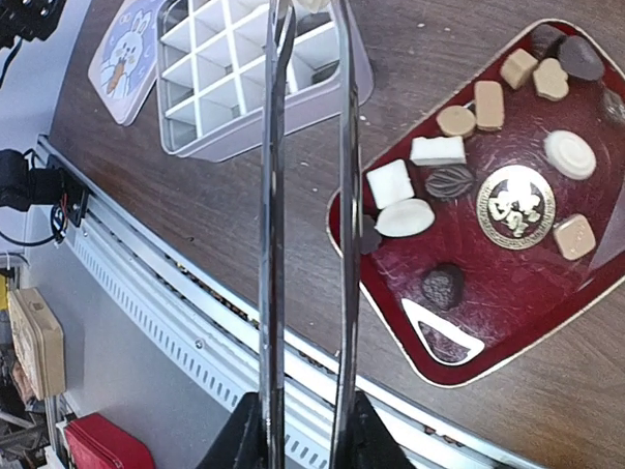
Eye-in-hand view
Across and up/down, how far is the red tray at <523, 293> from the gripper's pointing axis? right by 150 mm / down by 41 mm
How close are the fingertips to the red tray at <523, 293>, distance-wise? 186 mm
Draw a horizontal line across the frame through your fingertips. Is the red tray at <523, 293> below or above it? above
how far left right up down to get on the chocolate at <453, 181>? right by 99 mm / up by 23 mm
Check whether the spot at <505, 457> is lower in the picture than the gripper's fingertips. yes
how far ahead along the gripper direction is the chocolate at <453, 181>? 143 mm
